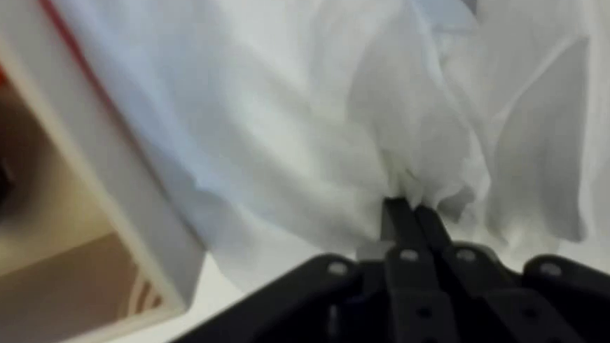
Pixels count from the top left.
The depth of pixel <267, 233> is 0.163 m.
The photo places pixel <12, 230> at a depth of 0.178 m.
The paper towel at pixel <295, 76> appears at a camera distance of 0.152 m.
From the viewpoint of this photo, pixel <113, 248> is 0.165 m away.
Pixel <2, 291> sits 0.173 m from the camera.
Measured point to point, the paper towel at pixel <295, 76> and pixel <540, 61> are 0.074 m apart.
